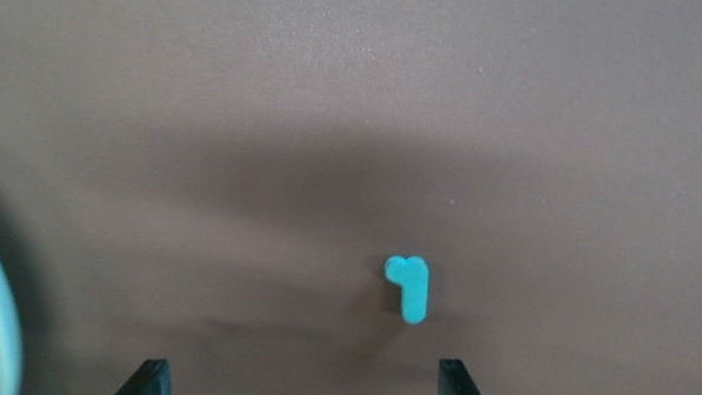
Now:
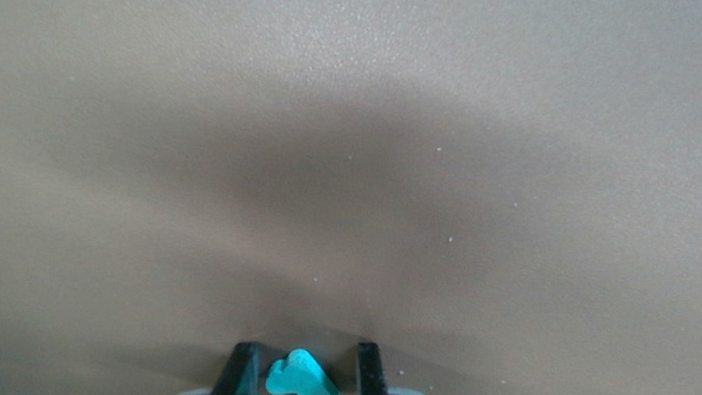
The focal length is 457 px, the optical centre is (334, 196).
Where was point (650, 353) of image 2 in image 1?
[674, 154]
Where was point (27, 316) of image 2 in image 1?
[124, 189]
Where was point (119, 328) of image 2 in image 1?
[203, 190]
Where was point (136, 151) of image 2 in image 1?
[205, 24]
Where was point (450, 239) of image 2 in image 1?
[482, 68]
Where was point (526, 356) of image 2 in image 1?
[562, 171]
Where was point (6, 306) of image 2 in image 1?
[106, 181]
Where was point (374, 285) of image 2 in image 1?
[420, 119]
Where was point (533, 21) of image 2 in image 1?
out of view
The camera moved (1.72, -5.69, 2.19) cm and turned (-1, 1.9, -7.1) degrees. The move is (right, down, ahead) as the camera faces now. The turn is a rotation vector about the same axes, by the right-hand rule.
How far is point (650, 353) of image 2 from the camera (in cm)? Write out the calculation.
In image 1: (674, 154)
Lens distortion: small
Corrected for the turn = (674, 154) rotated by (1, -1.9, 7.1) degrees = (654, 188)
Parallax in y = 188 - 353 = -165 px
Pixels from centre = 188 - 196 = -8 px
Depth = (focal length * move down - pixels from centre * move ahead) / parallax = (457 * (-5.69) - (-8) * 2.19) / (-165) = (-2600.33 - (-17.52)) / (-165) = -2582.81 / (-165) = 15.7 cm
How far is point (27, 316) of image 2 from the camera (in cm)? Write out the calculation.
In image 1: (124, 189)
Lens distortion: small
Corrected for the turn = (124, 189) rotated by (1, -1.9, 7.1) degrees = (108, 154)
Parallax in y = 154 - 316 = -162 px
Pixels from centre = 154 - 196 = -42 px
Depth = (focal length * move down - pixels from centre * move ahead) / parallax = (457 * (-5.69) - (-42) * 2.19) / (-162) = (-2600.33 - (-91.98)) / (-162) = -2508.35 / (-162) = 15.5 cm
